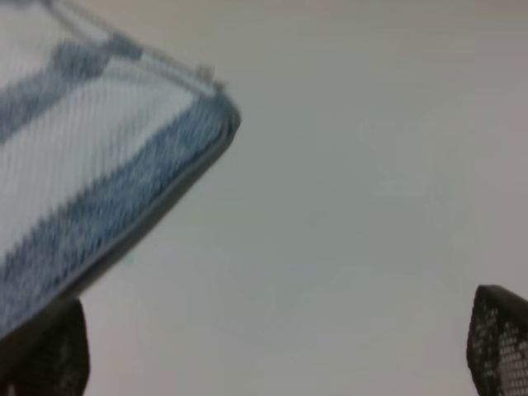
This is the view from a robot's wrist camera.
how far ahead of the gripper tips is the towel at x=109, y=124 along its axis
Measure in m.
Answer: Approximately 0.345m.
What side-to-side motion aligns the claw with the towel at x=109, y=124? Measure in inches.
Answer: Something like 5.2in left.
